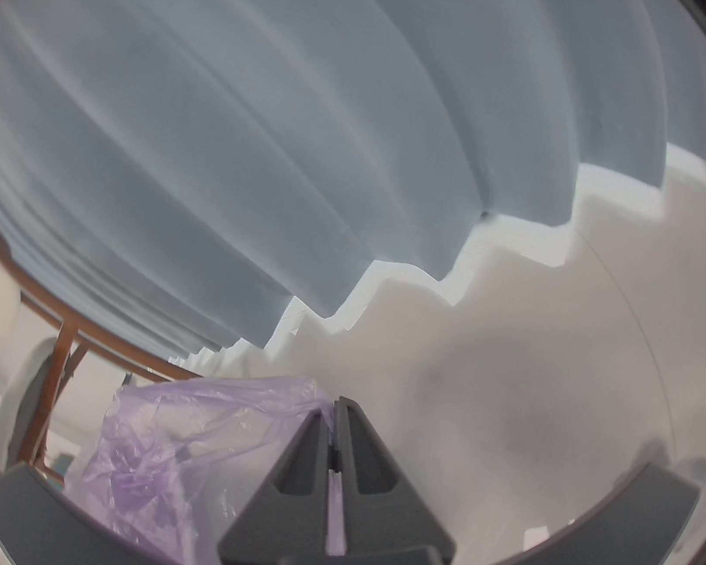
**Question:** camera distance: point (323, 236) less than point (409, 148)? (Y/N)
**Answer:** N.

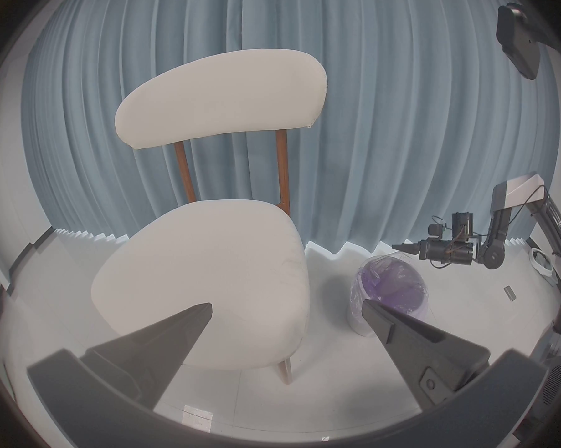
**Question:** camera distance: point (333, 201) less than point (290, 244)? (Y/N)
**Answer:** N.

